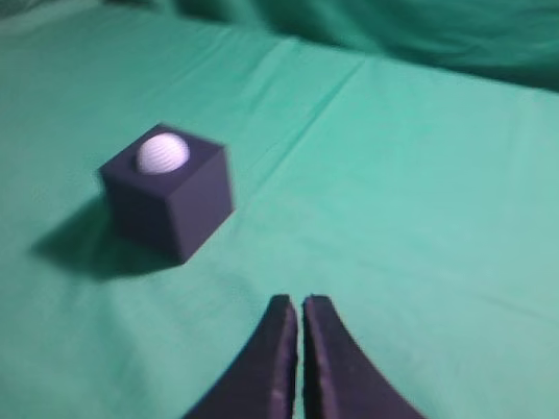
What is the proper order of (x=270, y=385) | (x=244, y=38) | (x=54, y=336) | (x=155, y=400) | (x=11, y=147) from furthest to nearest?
1. (x=244, y=38)
2. (x=11, y=147)
3. (x=54, y=336)
4. (x=155, y=400)
5. (x=270, y=385)

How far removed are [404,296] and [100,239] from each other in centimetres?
29.2

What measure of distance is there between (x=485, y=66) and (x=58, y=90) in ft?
1.98

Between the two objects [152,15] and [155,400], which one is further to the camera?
[152,15]

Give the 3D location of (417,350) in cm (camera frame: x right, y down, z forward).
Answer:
(10.7, 10.9, 39.9)

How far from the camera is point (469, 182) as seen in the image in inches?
21.11

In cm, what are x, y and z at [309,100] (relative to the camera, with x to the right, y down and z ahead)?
(4.0, -14.5, 67.4)

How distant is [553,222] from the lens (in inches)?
19.20

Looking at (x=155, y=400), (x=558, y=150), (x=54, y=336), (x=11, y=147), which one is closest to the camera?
(x=155, y=400)

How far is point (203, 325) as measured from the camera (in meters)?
0.43

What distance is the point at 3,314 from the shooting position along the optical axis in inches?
17.71

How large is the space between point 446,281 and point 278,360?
0.39 m

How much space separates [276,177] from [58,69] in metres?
0.44

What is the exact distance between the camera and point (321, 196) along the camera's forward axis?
0.54 metres

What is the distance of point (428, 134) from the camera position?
602 millimetres

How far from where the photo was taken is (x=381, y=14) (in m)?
0.74

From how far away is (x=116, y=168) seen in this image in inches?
17.75

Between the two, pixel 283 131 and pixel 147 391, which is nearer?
pixel 147 391

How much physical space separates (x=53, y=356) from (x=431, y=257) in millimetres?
326

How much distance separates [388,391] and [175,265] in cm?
41.5

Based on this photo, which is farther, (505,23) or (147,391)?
(505,23)

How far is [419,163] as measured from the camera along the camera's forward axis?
22.27 inches

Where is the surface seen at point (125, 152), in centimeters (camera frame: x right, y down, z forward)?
(-13.8, -5.2, 46.7)
